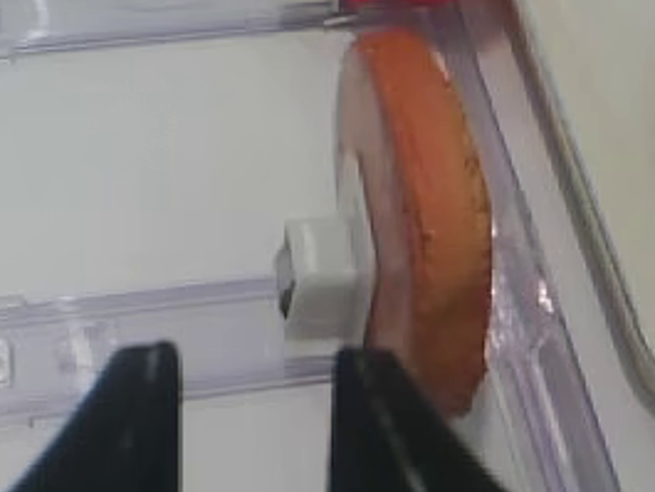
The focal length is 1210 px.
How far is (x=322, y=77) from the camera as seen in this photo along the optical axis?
40.3 centimetres

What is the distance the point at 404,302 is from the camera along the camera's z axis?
10.80 inches

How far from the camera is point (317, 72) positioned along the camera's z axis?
40.3 centimetres

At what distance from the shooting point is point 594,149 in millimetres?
386

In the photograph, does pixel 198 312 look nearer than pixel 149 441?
No

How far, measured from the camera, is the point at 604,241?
0.355m

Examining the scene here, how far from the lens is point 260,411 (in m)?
0.343

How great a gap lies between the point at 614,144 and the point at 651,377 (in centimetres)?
8.4

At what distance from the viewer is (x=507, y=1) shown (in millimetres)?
408

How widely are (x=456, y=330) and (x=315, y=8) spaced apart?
0.175 m

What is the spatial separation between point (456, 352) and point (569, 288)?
95mm

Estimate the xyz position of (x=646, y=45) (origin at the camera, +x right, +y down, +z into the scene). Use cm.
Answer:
(10.7, -6.8, 41.1)

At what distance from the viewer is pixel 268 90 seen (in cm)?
40.0

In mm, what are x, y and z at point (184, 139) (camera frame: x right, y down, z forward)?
(-47, -34, 390)

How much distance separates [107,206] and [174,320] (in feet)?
0.151

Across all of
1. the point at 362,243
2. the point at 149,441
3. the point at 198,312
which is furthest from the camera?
the point at 198,312

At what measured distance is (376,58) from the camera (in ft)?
0.926

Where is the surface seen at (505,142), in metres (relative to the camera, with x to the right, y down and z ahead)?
(0.056, -0.033, 0.386)

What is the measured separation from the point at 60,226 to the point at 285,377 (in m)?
0.086

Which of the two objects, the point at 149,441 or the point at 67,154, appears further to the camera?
the point at 67,154

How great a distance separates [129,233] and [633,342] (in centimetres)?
14.9

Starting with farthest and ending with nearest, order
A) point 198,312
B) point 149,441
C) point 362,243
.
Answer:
point 198,312 > point 362,243 > point 149,441

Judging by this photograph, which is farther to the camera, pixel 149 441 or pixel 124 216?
pixel 124 216
